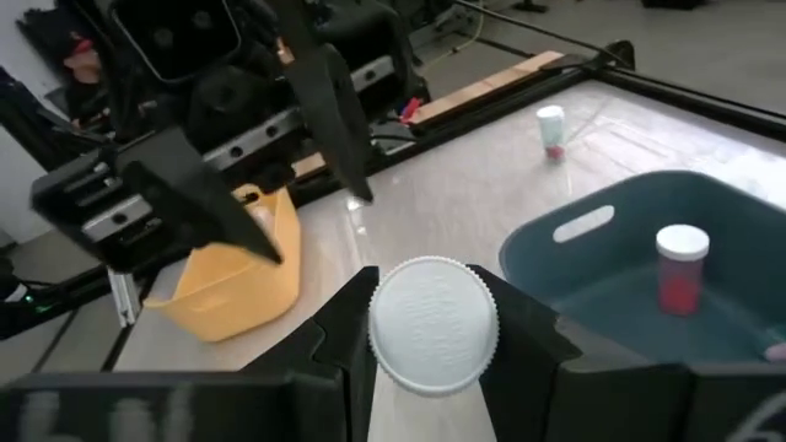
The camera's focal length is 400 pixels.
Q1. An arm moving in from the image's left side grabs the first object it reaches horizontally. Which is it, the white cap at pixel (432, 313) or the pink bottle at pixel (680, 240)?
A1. The white cap.

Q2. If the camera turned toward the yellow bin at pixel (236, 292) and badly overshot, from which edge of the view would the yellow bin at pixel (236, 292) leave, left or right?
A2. Right.

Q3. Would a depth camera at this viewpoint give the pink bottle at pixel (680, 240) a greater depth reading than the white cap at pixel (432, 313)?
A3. Yes.

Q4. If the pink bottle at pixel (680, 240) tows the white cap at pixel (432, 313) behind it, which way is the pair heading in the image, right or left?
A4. Right.

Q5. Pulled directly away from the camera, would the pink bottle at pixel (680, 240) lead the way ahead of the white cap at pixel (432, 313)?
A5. Yes.

